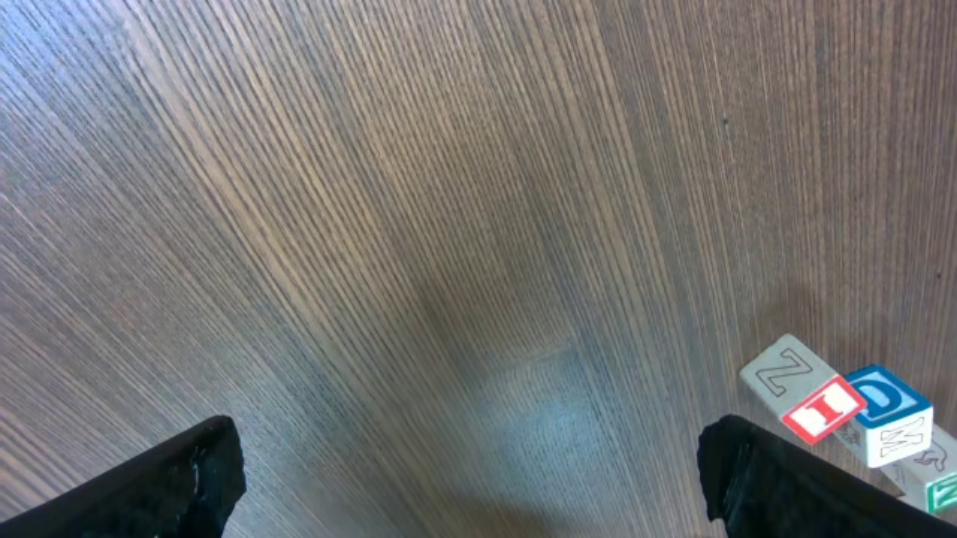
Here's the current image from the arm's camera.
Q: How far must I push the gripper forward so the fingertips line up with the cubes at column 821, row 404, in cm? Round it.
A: 9cm from the fingertips.
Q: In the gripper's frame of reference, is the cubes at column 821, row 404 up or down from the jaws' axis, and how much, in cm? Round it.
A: You'd move 7cm down.
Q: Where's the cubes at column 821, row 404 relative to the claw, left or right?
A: It's right for the cubes at column 821, row 404.
